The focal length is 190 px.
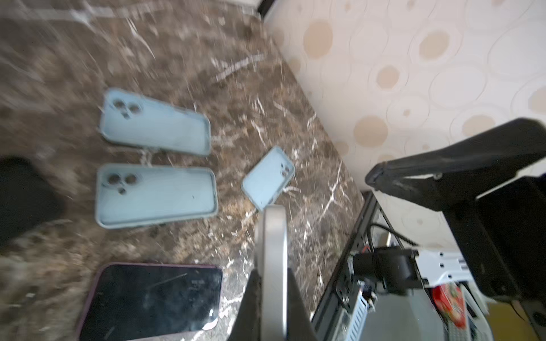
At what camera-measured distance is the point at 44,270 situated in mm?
191

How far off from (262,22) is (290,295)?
0.750 metres

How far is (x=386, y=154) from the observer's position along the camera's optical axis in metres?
0.640

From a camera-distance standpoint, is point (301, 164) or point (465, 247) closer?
point (465, 247)

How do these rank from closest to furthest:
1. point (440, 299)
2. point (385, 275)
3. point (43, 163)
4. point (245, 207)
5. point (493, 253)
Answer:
point (493, 253) < point (43, 163) < point (245, 207) < point (385, 275) < point (440, 299)

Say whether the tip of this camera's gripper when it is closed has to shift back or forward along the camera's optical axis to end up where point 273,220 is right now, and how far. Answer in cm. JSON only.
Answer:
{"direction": "back", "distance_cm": 2.5}

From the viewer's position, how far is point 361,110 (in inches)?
24.92

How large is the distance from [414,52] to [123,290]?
747mm

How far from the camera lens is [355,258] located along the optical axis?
0.468 m

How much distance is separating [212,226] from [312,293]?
246 mm

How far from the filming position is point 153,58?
34.2 cm

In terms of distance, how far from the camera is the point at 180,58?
14.96 inches

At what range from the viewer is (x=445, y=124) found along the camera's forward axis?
52.3 cm

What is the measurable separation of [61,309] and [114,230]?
76mm

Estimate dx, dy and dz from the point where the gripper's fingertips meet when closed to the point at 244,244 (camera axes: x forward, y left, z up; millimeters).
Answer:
(237, 45, -69)

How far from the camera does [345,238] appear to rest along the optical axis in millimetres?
517

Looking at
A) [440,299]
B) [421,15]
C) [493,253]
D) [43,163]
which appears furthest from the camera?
[440,299]

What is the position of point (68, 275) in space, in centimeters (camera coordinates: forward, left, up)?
(20.0, 21.2, -10.3)

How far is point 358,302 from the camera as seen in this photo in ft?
1.474

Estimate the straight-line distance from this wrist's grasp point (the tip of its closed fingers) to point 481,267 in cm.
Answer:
12.8

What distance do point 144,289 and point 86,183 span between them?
0.139m

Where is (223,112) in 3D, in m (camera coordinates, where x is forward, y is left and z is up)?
(0.400, 0.099, 0.113)

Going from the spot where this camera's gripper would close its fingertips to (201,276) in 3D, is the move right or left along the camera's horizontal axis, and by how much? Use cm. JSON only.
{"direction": "left", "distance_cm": 9.6}

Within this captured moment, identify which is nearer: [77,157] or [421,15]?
[77,157]

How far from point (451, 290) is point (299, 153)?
2.535ft

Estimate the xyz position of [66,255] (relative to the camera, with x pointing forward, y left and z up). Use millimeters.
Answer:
(203, 217, -85)

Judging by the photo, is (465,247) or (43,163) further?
(43,163)
